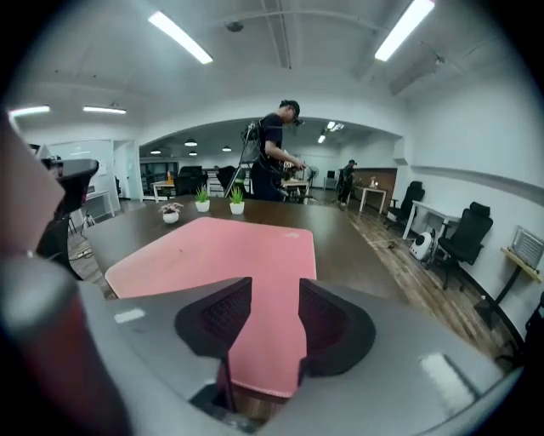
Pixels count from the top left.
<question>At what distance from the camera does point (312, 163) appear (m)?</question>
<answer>4.93</answer>
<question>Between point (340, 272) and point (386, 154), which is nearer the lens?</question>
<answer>point (340, 272)</answer>
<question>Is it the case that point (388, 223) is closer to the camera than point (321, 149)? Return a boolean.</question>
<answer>True</answer>
